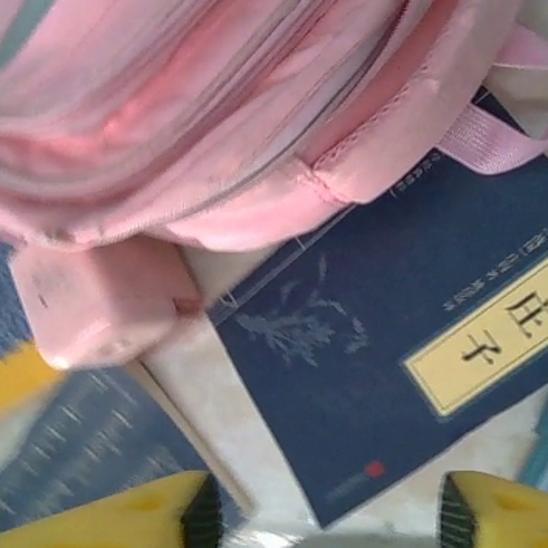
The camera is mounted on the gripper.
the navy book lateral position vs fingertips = Right: 5.0 centimeters.
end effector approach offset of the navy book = 17.0 centimeters.
